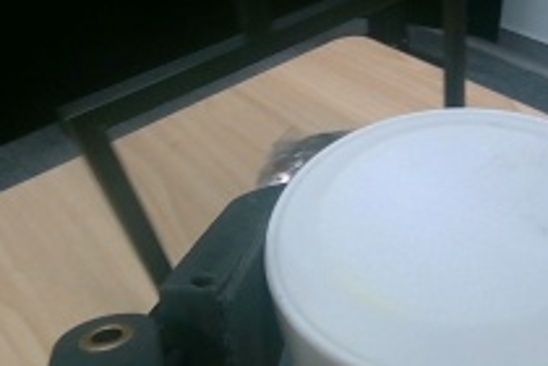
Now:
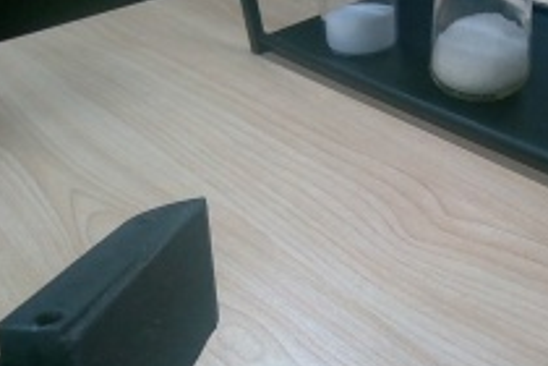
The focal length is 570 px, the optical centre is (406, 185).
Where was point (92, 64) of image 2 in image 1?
out of view
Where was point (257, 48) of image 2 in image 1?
hidden
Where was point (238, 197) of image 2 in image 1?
out of view
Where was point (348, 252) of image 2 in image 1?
out of view
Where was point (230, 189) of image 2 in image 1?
out of view
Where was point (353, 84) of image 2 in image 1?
out of view
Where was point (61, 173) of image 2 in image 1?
out of view
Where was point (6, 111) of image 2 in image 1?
out of view
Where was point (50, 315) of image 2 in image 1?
on the gripper
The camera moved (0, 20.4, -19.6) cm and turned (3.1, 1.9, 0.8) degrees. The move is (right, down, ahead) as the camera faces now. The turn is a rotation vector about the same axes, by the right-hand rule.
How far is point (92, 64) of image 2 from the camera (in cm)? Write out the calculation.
Match in image 1: out of view, so can't triangulate
Depth by eye ≈ 46.1 cm
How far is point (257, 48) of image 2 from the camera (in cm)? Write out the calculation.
Match in image 1: hidden, so can't triangulate
Depth by eye ≈ 45.5 cm
